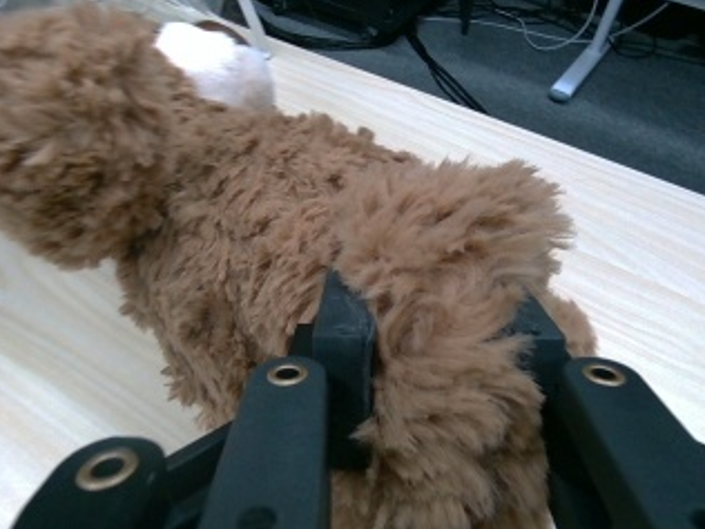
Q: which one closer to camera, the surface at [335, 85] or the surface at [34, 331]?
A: surface at [34, 331]
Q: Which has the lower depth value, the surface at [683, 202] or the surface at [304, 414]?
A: surface at [304, 414]
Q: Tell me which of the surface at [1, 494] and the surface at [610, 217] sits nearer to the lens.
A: surface at [1, 494]
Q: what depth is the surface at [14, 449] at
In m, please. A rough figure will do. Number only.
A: 0.26
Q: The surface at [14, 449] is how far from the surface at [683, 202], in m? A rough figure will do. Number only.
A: 0.49
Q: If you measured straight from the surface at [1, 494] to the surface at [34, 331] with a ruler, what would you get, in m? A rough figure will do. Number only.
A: 0.09
